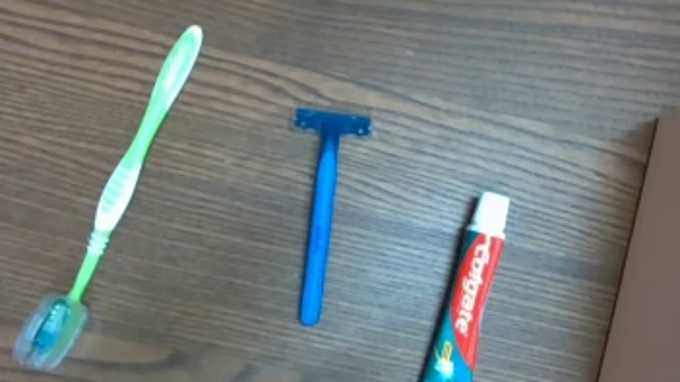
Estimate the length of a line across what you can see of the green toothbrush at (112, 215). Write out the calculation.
Real size ≈ 18.1 cm
Edge pixels: (32, 367), (201, 49)
Size in the image = √((201 − 32)² + (367 − 49)²) = 360 px
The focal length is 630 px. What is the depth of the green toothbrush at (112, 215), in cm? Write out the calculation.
Depth = focal length × real size ÷ size in the image = 630 × 18.1 ÷ 360 = 31.7 cm
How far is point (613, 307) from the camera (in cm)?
36.4
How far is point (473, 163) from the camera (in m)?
0.354
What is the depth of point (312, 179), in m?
0.340
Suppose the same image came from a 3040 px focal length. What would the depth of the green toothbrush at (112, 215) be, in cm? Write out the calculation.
Depth = focal length × real size ÷ size in the image = 3040 × 18.1 ÷ 360 = 152.8 cm
